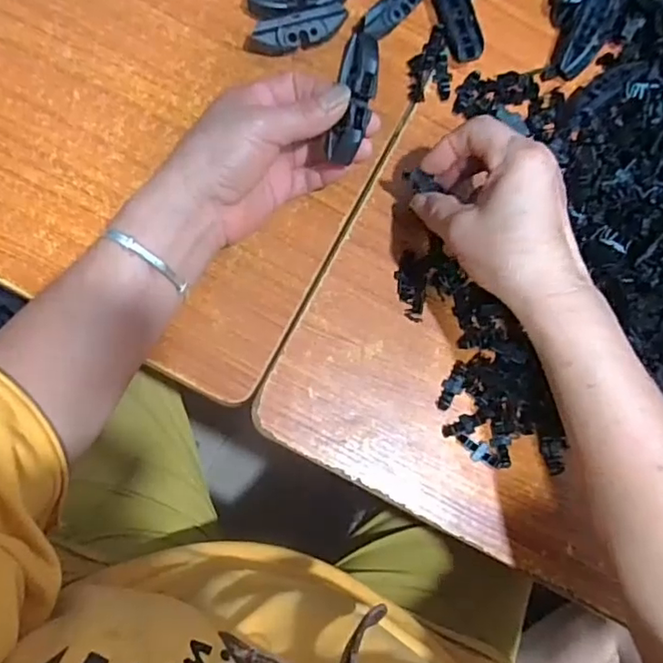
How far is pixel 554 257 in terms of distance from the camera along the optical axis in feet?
1.072

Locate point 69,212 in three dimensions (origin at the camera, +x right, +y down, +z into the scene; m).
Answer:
(-0.181, -0.081, 0.397)

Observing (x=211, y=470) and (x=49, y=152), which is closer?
(x=49, y=152)

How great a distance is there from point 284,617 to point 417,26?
42.9 centimetres

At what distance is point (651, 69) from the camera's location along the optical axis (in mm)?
471

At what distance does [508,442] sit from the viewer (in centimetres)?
40.5

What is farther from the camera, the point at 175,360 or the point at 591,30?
the point at 591,30

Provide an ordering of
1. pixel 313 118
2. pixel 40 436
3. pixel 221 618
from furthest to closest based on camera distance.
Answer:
pixel 313 118 > pixel 221 618 > pixel 40 436

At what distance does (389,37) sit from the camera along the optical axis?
0.460 meters

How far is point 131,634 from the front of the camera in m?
0.244

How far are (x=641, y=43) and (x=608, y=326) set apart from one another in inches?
11.13

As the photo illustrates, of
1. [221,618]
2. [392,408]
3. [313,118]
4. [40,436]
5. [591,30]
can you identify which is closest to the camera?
[40,436]

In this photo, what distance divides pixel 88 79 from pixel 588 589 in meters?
0.499

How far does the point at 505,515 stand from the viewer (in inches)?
15.84

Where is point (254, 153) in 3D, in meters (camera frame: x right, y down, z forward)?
(-0.046, -0.103, 0.346)

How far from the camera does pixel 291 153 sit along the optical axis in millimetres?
408

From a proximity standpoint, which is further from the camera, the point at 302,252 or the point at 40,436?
the point at 302,252

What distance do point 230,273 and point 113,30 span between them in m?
0.200

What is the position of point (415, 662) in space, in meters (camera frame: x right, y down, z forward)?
(0.051, 0.204, 0.342)

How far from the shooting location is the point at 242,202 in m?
0.359

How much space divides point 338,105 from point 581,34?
0.220 meters

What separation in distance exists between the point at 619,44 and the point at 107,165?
1.308 ft

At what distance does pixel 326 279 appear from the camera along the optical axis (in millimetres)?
413
